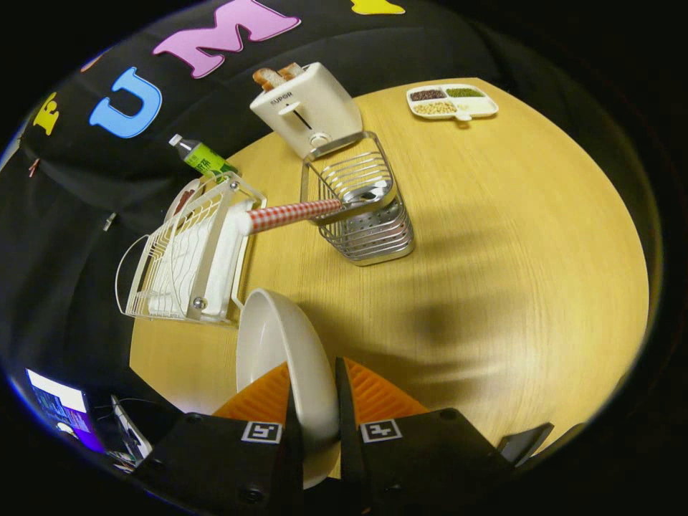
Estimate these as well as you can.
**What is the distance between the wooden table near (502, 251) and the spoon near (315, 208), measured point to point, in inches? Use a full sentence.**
From the wooden table near (502, 251) to the spoon near (315, 208) it is 6.8 in.

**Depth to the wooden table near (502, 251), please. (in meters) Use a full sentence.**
Measured from the camera, the wooden table near (502, 251) is 0.184 m away.

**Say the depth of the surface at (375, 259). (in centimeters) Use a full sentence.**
The camera sees the surface at (375, 259) at a depth of 22.7 cm.

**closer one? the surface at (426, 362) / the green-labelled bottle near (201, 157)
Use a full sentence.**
Of the two, the surface at (426, 362) and the green-labelled bottle near (201, 157), the one nearest the camera is the surface at (426, 362).

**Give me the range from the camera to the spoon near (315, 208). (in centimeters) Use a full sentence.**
Measured from the camera, the spoon near (315, 208) is 15.2 cm away.

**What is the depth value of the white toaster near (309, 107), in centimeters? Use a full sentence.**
Along the camera's viewing axis, the white toaster near (309, 107) is 26.8 cm out.

